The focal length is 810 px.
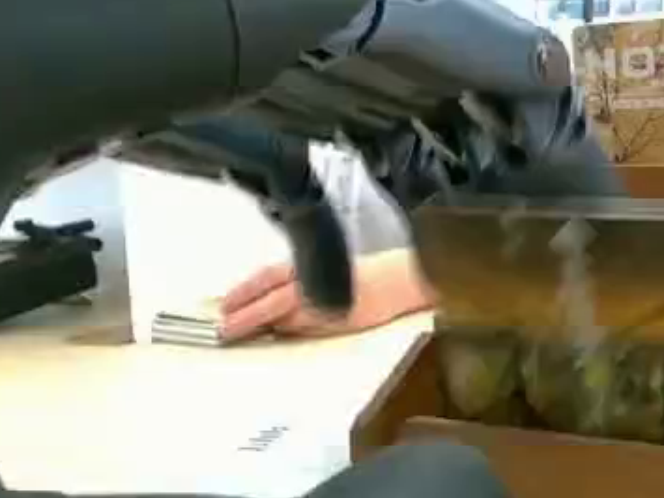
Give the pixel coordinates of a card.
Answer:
(586, 322)

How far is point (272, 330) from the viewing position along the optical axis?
1.932 ft

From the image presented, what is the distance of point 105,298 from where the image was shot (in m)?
0.762

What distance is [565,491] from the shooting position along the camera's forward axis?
4.77 inches

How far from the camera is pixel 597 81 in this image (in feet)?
0.694

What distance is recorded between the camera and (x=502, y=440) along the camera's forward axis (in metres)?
0.127

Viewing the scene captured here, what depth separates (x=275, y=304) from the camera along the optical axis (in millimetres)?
571
